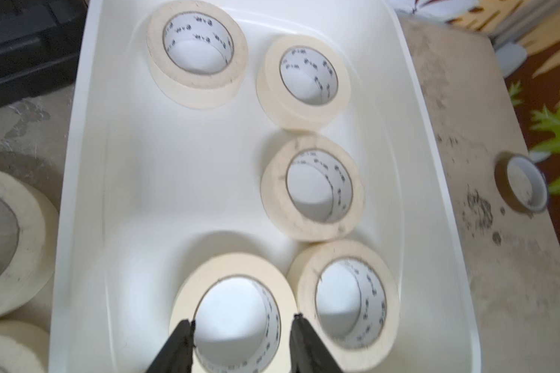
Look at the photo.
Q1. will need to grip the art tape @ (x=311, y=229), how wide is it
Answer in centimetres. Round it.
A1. It measures about 12 centimetres.

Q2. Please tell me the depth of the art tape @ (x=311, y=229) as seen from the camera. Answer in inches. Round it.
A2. Depth: 10 inches.

